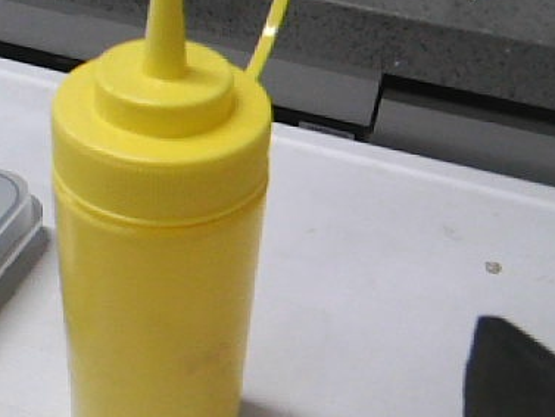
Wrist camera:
Taking depth into account, pixel column 252, row 28 and pixel column 102, row 176 are 30 cm apart.
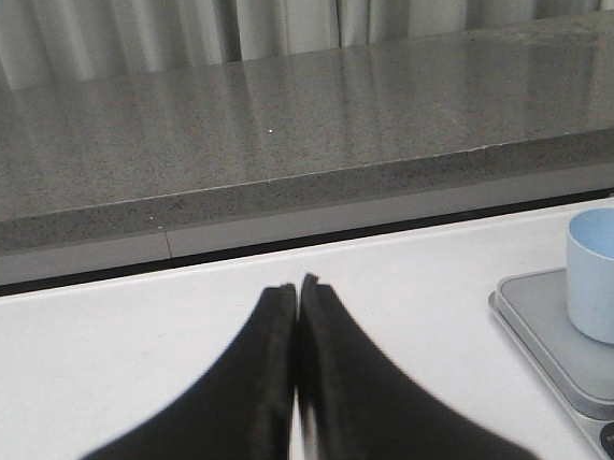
Taking depth into account, pixel column 461, row 331 and pixel column 452, row 391 are 7 cm apart.
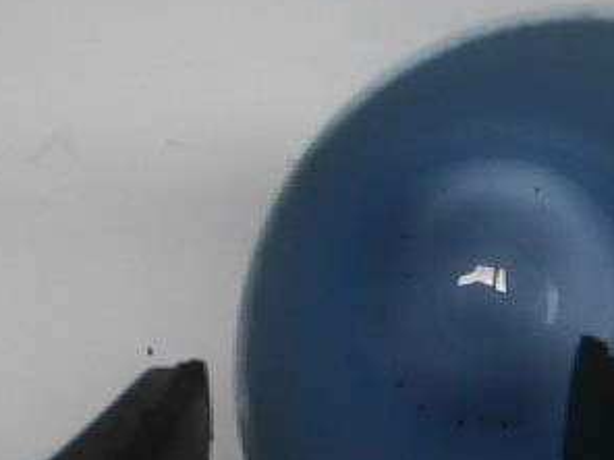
Taking depth into account, pixel column 140, row 3 and pixel column 297, row 241 are 6 cm apart.
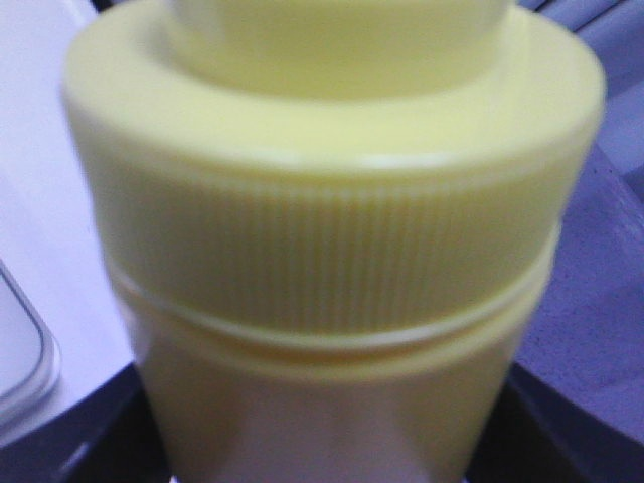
Taking depth into account, pixel column 533, row 465 and pixel column 212, row 328 are 5 cm apart.
